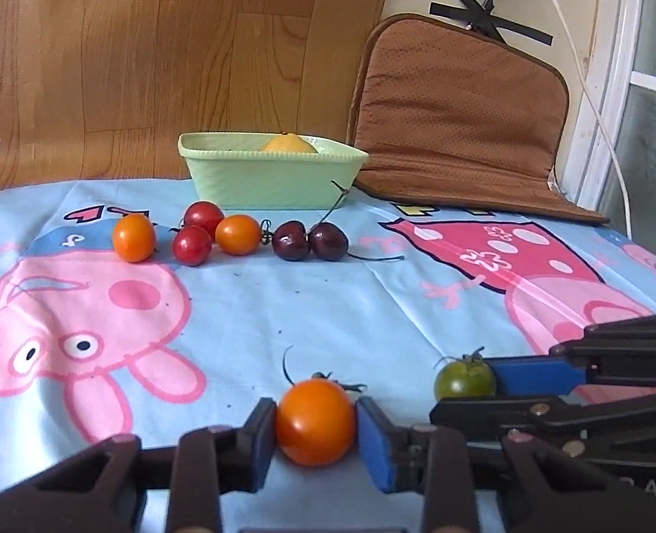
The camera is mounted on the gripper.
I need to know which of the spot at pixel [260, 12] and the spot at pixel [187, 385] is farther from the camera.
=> The spot at pixel [260, 12] is deeper.
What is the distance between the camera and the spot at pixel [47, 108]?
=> 42cm.
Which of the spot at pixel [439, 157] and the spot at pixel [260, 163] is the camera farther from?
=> I think the spot at pixel [439, 157].
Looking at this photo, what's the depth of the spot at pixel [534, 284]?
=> Somewhere near 31cm.
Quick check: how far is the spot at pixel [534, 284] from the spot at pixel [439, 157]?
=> Around 33cm, point to point.
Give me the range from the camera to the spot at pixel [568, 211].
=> It's about 52cm away.
